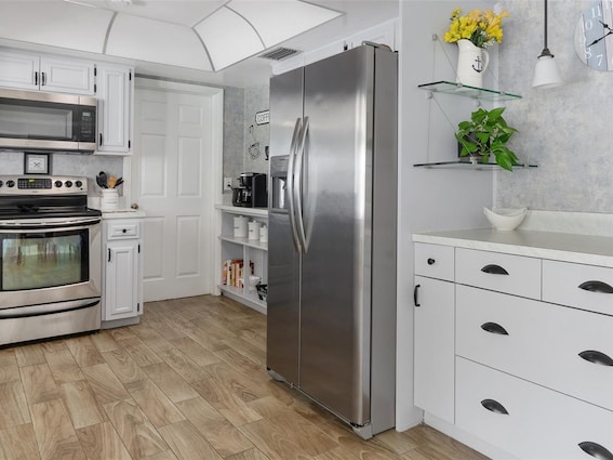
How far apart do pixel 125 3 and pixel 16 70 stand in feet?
3.34

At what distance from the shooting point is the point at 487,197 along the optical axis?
8.48ft

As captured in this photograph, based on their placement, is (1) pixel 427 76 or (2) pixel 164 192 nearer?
(1) pixel 427 76

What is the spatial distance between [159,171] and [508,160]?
3.54 metres

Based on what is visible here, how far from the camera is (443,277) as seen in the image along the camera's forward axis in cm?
213

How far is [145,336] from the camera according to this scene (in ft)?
12.3

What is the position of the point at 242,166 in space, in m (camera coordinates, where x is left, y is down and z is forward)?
(0.69, -0.70, 5.20)

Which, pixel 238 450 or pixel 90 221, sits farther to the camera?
pixel 90 221

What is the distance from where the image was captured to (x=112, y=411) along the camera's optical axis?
246 centimetres

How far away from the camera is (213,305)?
4.67 metres

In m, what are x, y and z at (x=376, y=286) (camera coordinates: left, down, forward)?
(-0.33, 0.26, 2.19)

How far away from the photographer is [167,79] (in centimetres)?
468

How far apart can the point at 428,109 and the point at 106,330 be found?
3066mm

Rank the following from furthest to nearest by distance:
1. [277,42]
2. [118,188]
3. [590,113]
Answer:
[118,188] > [277,42] > [590,113]

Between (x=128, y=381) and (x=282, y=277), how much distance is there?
1.14 metres

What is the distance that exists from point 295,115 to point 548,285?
1.51m

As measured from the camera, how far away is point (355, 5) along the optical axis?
9.53 feet

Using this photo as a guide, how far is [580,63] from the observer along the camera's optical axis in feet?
7.25

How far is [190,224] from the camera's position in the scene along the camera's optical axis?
499 centimetres

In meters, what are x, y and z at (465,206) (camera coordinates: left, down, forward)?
(-0.84, -0.13, 2.47)

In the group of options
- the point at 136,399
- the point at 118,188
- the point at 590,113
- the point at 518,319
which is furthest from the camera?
the point at 118,188

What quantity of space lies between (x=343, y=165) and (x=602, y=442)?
1465mm

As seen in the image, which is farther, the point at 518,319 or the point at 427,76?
the point at 427,76
